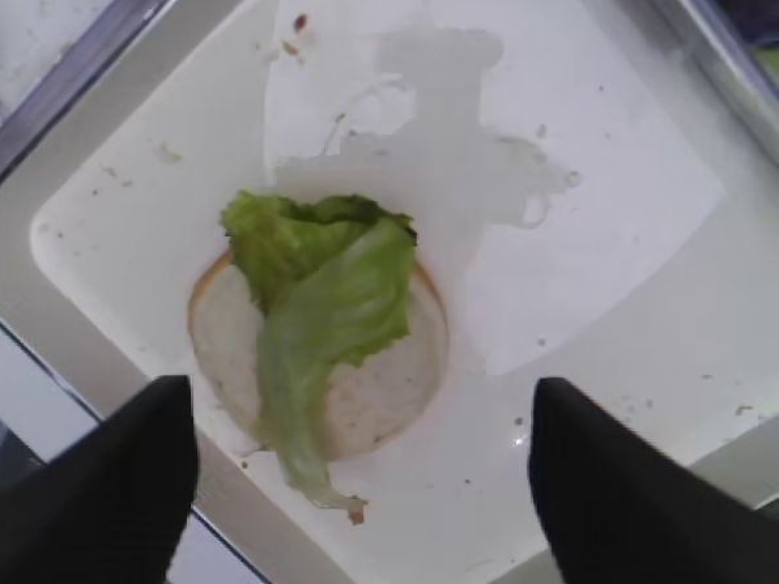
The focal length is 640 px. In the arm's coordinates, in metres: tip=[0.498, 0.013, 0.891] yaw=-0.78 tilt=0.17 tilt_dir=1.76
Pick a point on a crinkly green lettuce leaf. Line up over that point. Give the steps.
Crinkly green lettuce leaf: at (327, 305)
Where the gripper would land: (397, 287)
Error right in the image ≈ -0.021 m
Error up in the image ≈ -0.005 m
Image right, in the arm's axes = (cos(yaw), sin(yaw)) = (cos(-0.78), sin(-0.78)) = (0.711, -0.703)
Image up, in the arm's axes = (-sin(yaw), cos(yaw)) = (0.703, 0.711)
Move = error right * image right + error up * image up = -0.021 * (0.711, -0.703) + (-0.005) * (0.703, 0.711) = (-0.018, 0.011) m
Goal = tip + move = (0.498, 0.013) + (-0.018, 0.011) = (0.480, 0.024) m
Length of the move = sqrt((-0.018)^2 + 0.011^2) = 0.021 m
Lined up already (within 0.02 m)? 0.021 >= 0.02, so no
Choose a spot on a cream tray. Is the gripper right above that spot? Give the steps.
Cream tray: at (86, 336)
Where the gripper would land: (397, 287)
Error right in the image ≈ -0.123 m
Error up in the image ≈ -0.038 m
Image right, in the arm's axes = (cos(yaw), sin(yaw)) = (cos(-0.78), sin(-0.78)) = (0.711, -0.703)
Image up, in the arm's axes = (-sin(yaw), cos(yaw)) = (0.703, 0.711)
Move = error right * image right + error up * image up = -0.123 * (0.711, -0.703) + (-0.038) * (0.703, 0.711) = (-0.114, 0.059) m
Goal = tip + move = (0.498, 0.013) + (-0.114, 0.059) = (0.384, 0.072) m
Length of the move = sqrt((-0.114)^2 + 0.059^2) = 0.128 m
Lined up (within 0.02 m)? 0.128 >= 0.02, so no
